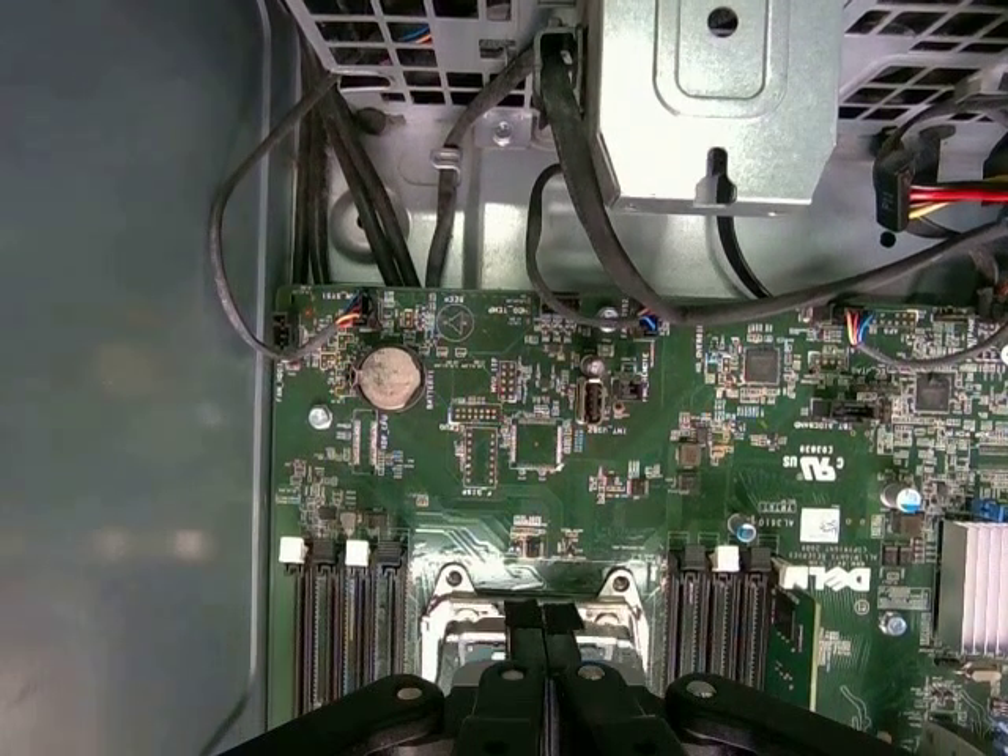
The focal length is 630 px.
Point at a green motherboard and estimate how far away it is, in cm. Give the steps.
Position in the image: (767, 479)
Edges: (272, 503), (941, 528)
Apparent size = √((941 − 272)² + (528 − 503)²) = 669 px
Real size ≈ 22.6 cm
Depth = focal length × real size ÷ apparent size = 630 × 22.6 ÷ 669 = 21.3 cm
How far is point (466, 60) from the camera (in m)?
0.180
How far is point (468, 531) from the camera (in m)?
0.209
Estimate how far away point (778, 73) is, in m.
0.123
